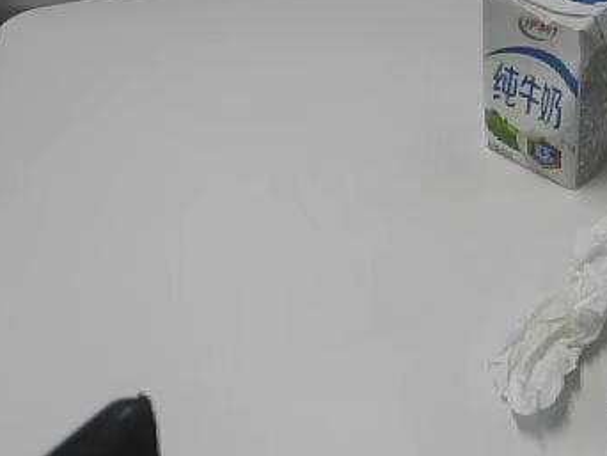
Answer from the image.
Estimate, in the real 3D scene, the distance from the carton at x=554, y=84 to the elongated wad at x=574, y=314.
11.6cm
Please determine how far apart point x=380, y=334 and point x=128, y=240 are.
16.5cm
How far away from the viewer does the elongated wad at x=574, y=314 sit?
38.1cm
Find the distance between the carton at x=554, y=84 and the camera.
41.9cm
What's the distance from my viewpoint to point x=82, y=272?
49.1cm
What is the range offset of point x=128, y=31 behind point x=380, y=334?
24.0cm
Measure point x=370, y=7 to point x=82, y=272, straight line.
27.7cm
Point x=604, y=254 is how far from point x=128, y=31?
40.5cm
